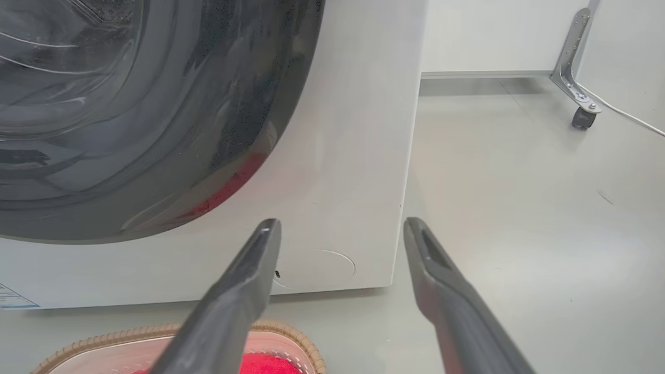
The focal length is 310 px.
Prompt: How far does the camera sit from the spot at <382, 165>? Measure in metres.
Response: 0.294

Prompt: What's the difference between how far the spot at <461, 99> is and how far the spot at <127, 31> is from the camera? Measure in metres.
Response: 0.652

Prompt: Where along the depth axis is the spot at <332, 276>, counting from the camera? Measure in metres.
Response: 0.424

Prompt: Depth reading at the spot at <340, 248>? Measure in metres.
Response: 0.382

